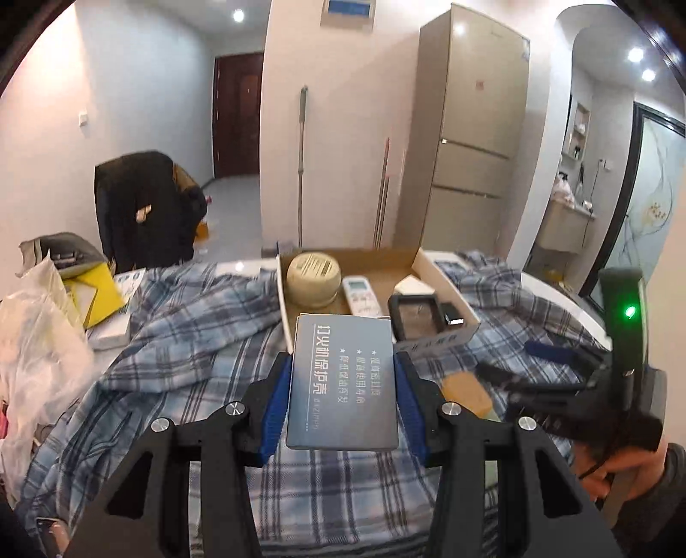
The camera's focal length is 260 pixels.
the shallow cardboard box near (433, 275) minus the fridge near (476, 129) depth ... -61.9 cm.
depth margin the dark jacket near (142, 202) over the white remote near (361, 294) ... 63.5 cm.
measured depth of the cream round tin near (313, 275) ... 33.2 cm.
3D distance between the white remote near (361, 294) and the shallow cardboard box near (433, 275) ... 12.6 cm.
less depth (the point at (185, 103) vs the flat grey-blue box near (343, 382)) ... The flat grey-blue box near (343, 382).
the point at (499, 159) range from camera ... 111.3 cm.
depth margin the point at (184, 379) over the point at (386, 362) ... 12.1 cm.
